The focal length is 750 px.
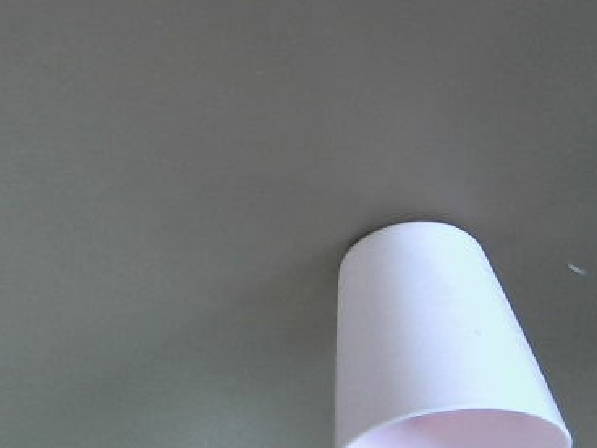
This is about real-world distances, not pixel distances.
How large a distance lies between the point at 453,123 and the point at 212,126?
0.268 feet

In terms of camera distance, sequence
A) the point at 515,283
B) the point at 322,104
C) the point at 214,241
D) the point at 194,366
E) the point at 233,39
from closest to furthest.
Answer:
the point at 233,39
the point at 322,104
the point at 214,241
the point at 515,283
the point at 194,366

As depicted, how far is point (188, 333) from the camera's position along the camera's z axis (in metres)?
0.343

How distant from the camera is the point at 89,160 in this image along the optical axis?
0.850 feet

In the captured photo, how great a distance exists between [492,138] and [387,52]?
55 mm

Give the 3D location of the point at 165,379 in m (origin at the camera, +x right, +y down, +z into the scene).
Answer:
(-0.065, 0.076, 0.371)

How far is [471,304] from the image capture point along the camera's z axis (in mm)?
265

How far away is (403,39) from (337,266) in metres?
0.112

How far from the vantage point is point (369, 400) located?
0.250m

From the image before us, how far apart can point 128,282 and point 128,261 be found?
1.4 cm

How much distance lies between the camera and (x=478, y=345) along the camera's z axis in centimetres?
25.2

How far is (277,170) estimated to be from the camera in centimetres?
27.0

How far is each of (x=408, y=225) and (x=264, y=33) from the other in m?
0.104

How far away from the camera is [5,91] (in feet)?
0.766

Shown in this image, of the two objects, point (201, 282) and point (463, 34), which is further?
point (201, 282)

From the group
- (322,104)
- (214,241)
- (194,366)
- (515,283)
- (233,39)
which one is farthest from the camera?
(194,366)

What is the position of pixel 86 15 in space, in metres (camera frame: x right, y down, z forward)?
(-0.063, -0.062, 0.215)

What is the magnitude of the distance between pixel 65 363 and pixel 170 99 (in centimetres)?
17.0

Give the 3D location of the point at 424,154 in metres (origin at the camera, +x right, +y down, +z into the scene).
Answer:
(0.044, -0.025, 0.269)

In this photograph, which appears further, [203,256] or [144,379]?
[144,379]

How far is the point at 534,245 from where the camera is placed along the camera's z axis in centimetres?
31.1

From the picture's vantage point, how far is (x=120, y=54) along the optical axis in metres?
0.226

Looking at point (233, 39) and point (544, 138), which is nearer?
point (233, 39)
